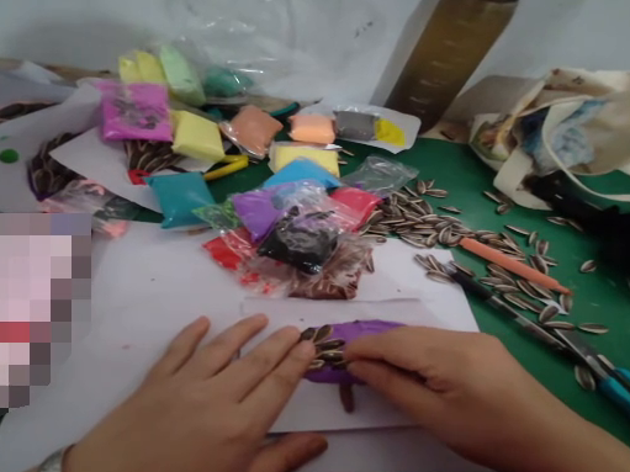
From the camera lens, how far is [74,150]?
298 mm

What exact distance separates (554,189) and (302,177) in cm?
28.3

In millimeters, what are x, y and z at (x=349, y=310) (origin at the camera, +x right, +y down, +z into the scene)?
(26, 74, 286)

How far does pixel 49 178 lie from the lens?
0.942ft

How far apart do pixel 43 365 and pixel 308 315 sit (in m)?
0.162

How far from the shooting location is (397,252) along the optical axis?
0.339 metres

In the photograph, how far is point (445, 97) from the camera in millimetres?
454

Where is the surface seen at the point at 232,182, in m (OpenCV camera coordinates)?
(-0.079, -0.068, 0.362)

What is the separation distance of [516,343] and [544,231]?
0.173m

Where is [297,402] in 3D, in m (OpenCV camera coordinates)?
(-0.010, 0.134, 0.232)

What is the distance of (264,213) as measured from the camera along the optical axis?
0.303 meters

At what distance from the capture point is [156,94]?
0.331 m

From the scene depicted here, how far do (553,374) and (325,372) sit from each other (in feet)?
0.591

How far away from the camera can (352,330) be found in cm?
27.6

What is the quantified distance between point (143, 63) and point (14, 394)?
372 millimetres

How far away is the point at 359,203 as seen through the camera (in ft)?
1.098

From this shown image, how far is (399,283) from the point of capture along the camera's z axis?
31.6 centimetres

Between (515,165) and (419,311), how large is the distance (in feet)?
0.854
